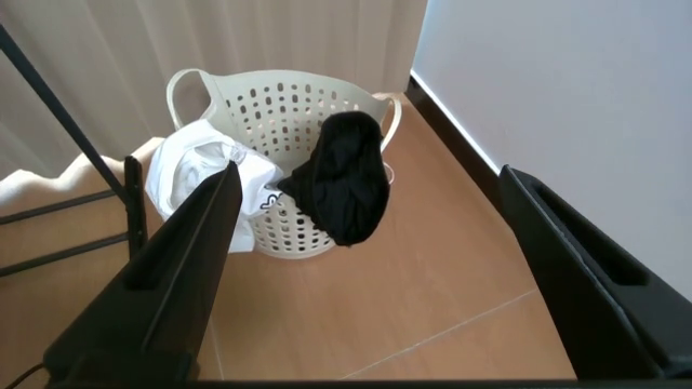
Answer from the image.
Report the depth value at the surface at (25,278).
About 33.0 inches.
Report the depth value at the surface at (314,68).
About 43.4 inches.
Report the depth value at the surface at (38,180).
About 39.7 inches.
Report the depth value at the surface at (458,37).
About 38.7 inches.
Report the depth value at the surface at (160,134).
About 42.9 inches.
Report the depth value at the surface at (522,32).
About 31.1 inches.
